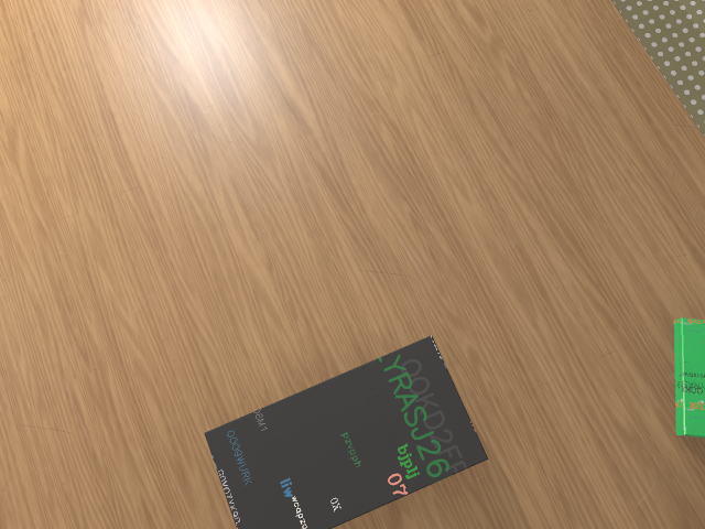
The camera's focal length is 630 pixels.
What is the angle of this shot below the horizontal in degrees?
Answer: 75 degrees
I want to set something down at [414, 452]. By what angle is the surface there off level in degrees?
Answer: 0 degrees
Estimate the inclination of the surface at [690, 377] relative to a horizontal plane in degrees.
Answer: 1 degree
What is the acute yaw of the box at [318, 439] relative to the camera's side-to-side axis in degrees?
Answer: 23 degrees
